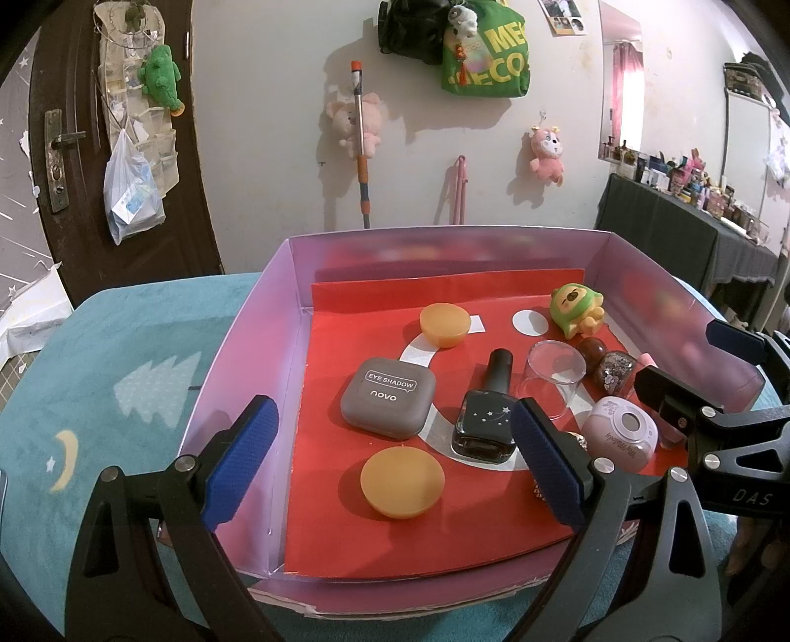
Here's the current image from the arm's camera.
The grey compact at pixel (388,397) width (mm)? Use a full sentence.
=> Measured across, the grey compact at pixel (388,397) comes to 47 mm.
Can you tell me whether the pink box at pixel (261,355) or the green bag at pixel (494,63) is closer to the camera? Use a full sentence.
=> Of the two, the pink box at pixel (261,355) and the green bag at pixel (494,63), the one nearest the camera is the pink box.
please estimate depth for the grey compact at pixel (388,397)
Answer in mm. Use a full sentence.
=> Seen from the camera, the grey compact at pixel (388,397) lies at a depth of 161 mm.
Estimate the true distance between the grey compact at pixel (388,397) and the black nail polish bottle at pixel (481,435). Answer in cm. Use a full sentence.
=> The vector from the grey compact at pixel (388,397) to the black nail polish bottle at pixel (481,435) has a length of 5 cm.
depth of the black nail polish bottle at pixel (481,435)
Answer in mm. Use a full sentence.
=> The depth of the black nail polish bottle at pixel (481,435) is 136 mm.
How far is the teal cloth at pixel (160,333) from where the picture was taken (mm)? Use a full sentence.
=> The distance from the camera to the teal cloth at pixel (160,333) is 236 mm.
